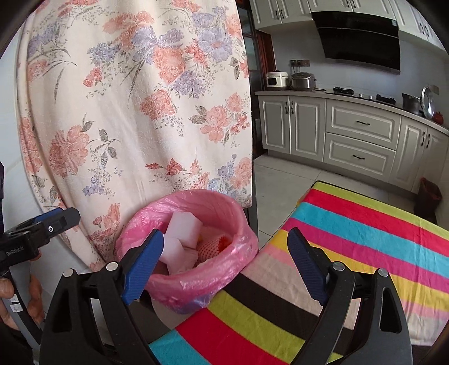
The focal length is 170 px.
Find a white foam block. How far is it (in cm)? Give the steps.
Location: (184, 226)
Opposite edges: (169, 222), (199, 234)
Size in the image = √((199 − 169)² + (234 − 222)²) = 32 px
Actual size ≈ 7.2 cm
Distance from the camera = focal length × actual size / size in the image = 170 × 7.2 / 32 = 38.2 cm
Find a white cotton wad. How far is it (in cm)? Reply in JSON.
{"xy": [172, 256], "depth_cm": 31.5}
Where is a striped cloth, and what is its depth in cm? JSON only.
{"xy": [261, 319], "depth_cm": 20.0}
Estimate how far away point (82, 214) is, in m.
0.266
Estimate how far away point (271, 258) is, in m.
0.294
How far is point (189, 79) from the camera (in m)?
0.383
